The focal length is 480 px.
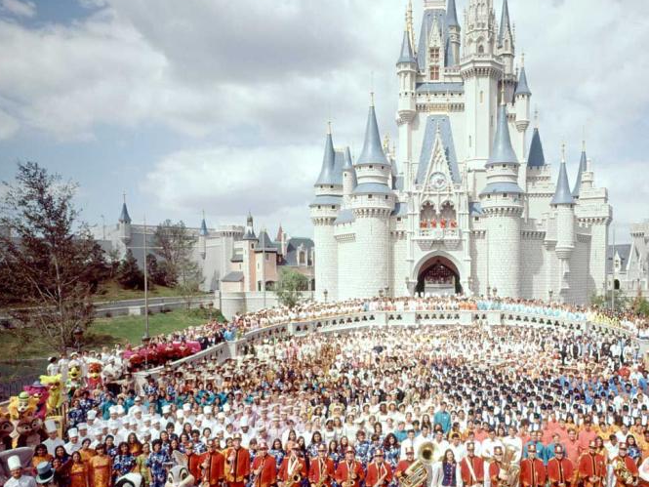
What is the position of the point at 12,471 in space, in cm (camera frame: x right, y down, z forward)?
(-443, 334, 813)

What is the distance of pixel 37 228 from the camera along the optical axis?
2523 centimetres

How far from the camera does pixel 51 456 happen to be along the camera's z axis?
31.2ft

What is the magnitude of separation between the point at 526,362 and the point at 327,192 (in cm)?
2847

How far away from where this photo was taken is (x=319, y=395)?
14.4 m

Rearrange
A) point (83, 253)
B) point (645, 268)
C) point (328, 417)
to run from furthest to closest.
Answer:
1. point (645, 268)
2. point (83, 253)
3. point (328, 417)

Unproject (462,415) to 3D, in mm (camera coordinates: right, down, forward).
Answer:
(3316, 4042, 10986)

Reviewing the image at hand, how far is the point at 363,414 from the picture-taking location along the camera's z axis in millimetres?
12895

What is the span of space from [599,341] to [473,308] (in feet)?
30.4

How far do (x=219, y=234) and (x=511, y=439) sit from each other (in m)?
69.1

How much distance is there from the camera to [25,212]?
2505cm

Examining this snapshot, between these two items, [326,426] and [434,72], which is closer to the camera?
[326,426]

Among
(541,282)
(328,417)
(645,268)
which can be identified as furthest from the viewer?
(645,268)

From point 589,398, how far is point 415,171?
31.5 metres

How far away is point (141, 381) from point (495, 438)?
12.3 meters

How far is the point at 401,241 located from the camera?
3979 centimetres

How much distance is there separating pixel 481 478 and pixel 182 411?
7.24 meters

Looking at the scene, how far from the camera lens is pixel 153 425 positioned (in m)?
12.0

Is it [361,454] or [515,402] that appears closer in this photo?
[361,454]

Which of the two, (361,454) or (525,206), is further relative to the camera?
(525,206)

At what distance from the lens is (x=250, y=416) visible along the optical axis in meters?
11.8

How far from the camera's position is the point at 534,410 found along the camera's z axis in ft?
39.8

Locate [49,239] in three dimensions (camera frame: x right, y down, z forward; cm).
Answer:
(-1247, -25, 2535)
